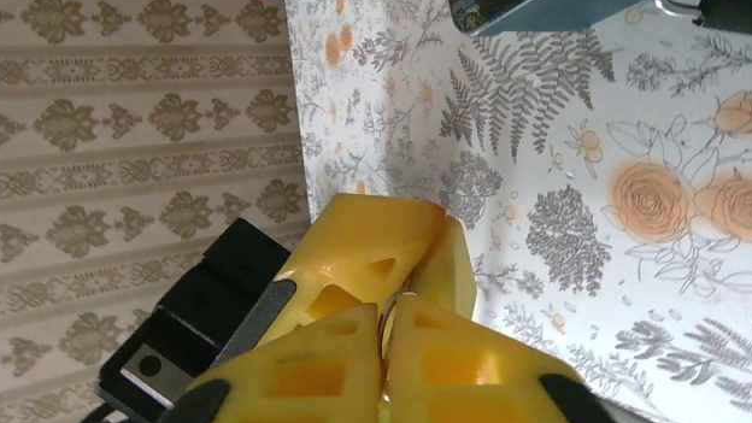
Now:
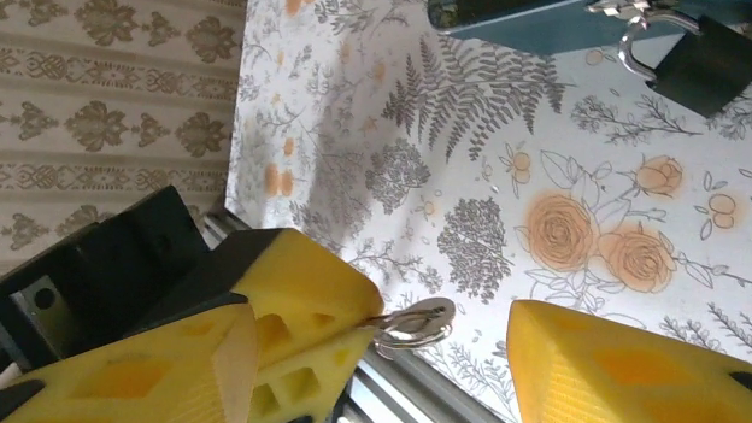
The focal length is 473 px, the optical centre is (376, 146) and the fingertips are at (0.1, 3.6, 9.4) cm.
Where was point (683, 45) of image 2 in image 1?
out of view
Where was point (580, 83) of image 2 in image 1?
[627, 45]
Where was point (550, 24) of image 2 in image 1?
out of view
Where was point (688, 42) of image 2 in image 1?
out of view
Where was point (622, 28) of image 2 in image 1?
out of view
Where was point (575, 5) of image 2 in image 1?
out of view
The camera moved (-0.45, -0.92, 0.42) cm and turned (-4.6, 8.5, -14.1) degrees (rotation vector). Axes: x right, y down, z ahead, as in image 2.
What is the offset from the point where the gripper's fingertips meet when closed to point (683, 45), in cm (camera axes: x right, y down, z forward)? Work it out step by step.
Match in image 1: out of view, so can't triangulate
Estimated depth ≈ 17.7 cm
Right of the camera ≈ 11.7 cm
Down from the camera ≈ -3.8 cm
From the fingertips = (right, down, depth) - fingertips = (11.7, -3.8, 17.7) - (0.1, 3.6, 9.4) = (11.6, -7.4, 8.3) cm
If I closed now, would that point be between the fingertips? no
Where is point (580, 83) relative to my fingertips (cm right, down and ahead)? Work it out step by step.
Match in image 1: (627, 45)
Lens distortion: small
Corrected for the turn = (627, 45) rotated by (4.6, -8.5, 14.1) degrees = (567, 66)
Parallax in y = 66 - 83 = -17 px
Pixels from centre = 66 - 146 = -80 px
Depth = (focal length * move down - pixels from centre * move ahead) / parallax = (473 * (-0.92) - (-80) * 0.42) / (-17) = (-435.16 - (-33.6)) / (-17) = -401.56 / (-17) = 23.6 cm
Right of the camera = (x - centre x) * depth / focal length = (580 - 376) * 23.6 / 473 = 10.2 cm
Down from the camera = (y - centre y) * depth / focal length = (83 - 146) * 23.6 / 473 = -3.1 cm
From the fingertips = (right, down, depth) - fingertips = (10.2, -3.1, 23.6) - (0.1, 3.6, 9.4) = (10.1, -6.7, 14.2) cm
If I closed now, would that point be between the fingertips? no
